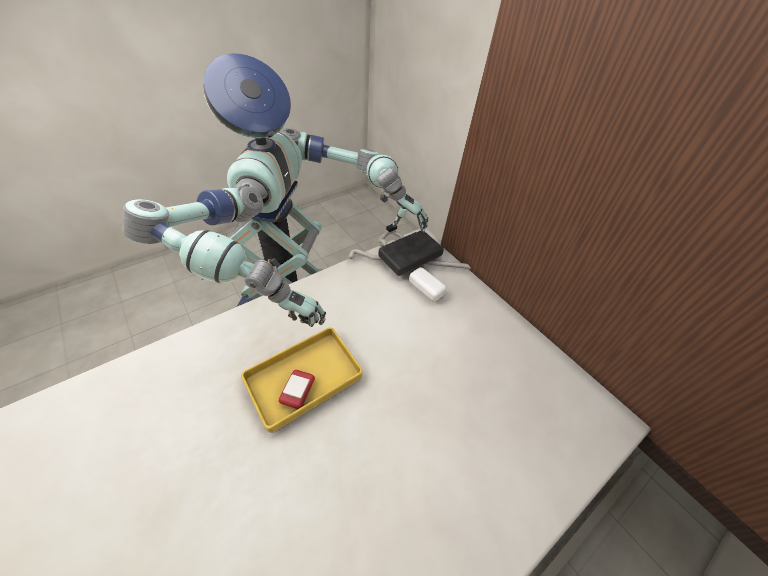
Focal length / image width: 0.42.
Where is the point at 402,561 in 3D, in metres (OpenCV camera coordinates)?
(0.046, 0.681, 0.843)

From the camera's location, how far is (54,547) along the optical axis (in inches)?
32.26

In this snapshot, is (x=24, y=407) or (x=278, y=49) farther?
(x=278, y=49)

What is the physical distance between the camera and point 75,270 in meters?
2.259

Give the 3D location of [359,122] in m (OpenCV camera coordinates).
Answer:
(-0.202, -1.367, 2.795)

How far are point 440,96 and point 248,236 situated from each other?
149.0cm

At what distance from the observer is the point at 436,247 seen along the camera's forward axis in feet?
4.933

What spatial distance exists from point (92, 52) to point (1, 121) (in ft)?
1.790

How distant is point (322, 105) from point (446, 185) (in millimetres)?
1110

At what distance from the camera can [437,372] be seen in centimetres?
118.7

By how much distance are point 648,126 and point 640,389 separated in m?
0.783

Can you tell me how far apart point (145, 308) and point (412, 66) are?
2.315 m

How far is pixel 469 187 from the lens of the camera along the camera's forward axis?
52.15 inches

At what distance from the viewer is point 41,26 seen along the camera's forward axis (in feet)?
4.985

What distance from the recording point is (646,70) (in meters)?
0.752

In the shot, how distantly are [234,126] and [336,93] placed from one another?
5.612ft

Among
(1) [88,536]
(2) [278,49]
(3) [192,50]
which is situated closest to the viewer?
(1) [88,536]

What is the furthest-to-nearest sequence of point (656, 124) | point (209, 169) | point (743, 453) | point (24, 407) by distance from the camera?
point (209, 169)
point (24, 407)
point (743, 453)
point (656, 124)

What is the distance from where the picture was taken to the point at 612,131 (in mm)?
853

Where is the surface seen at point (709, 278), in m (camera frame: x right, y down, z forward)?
(0.781, -0.023, 0.812)

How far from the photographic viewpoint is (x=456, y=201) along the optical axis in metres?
1.416

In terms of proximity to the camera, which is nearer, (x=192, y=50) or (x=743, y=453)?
(x=743, y=453)

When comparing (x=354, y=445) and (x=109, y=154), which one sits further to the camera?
(x=109, y=154)
